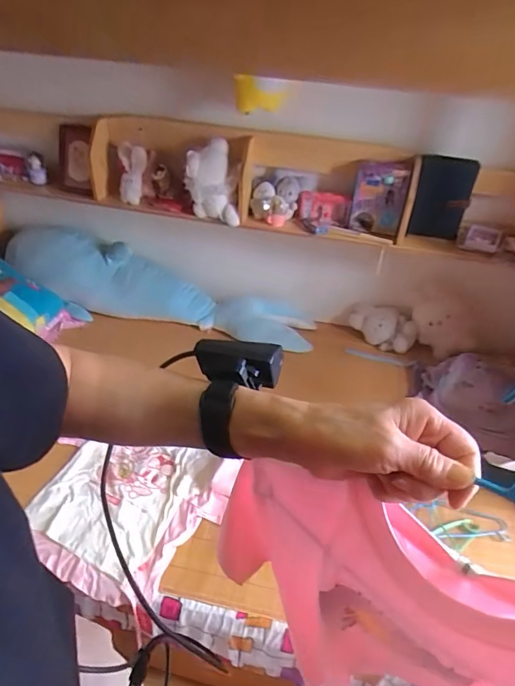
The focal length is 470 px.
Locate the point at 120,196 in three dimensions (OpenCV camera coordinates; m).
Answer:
(-0.478, -0.492, 1.715)

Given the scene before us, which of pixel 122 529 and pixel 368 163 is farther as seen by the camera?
pixel 368 163

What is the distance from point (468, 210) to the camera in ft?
5.679

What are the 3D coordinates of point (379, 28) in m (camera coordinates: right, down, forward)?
(0.159, -0.403, 0.688)

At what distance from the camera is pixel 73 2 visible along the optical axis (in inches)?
21.96

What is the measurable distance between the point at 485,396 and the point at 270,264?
0.854 metres

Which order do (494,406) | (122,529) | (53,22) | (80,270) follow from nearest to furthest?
(53,22), (122,529), (494,406), (80,270)

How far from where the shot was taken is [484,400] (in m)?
1.489

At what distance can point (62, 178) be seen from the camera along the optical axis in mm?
1775

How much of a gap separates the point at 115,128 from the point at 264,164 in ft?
1.672

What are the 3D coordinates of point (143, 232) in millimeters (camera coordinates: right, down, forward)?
(-412, -379, 1751)

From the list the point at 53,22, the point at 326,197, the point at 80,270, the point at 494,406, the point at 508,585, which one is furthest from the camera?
the point at 80,270

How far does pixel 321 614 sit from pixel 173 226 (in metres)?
1.428

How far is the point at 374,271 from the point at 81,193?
107.8cm

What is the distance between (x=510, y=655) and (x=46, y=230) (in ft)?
6.347

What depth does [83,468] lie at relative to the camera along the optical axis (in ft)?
3.999

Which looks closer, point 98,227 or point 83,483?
point 83,483

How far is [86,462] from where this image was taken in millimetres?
1229

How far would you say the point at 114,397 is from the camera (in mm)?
374

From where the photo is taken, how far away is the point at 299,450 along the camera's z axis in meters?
0.329

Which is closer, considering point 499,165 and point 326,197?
point 499,165

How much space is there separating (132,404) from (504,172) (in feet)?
4.926

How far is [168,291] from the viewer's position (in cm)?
181.2
